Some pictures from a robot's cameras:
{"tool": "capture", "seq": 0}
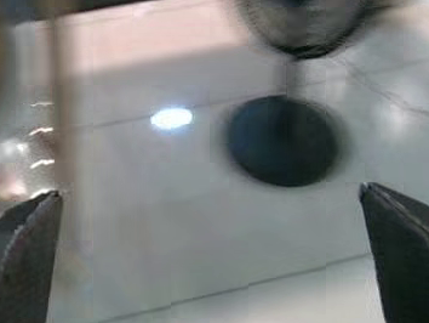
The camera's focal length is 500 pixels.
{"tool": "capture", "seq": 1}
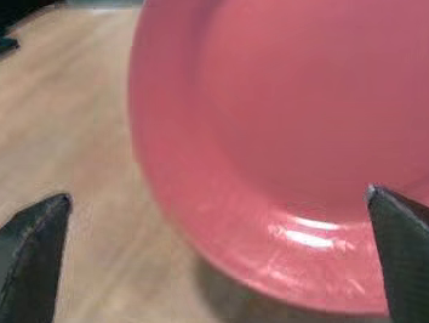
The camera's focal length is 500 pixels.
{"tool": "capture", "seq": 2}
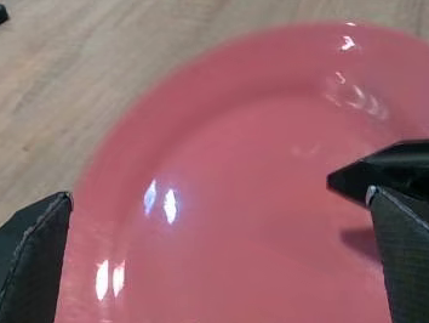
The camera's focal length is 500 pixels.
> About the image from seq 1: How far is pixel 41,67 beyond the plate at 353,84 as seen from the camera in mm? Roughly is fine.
~384 millimetres
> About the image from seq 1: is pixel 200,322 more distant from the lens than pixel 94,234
No
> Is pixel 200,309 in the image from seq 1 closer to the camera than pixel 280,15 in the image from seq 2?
Yes
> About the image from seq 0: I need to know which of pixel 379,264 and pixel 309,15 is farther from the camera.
Pixel 309,15
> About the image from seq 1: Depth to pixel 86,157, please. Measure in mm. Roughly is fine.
~385 millimetres
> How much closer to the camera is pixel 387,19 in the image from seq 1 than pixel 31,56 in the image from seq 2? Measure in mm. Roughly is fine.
275 millimetres
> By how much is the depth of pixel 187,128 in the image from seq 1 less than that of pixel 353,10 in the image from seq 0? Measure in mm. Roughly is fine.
746 millimetres
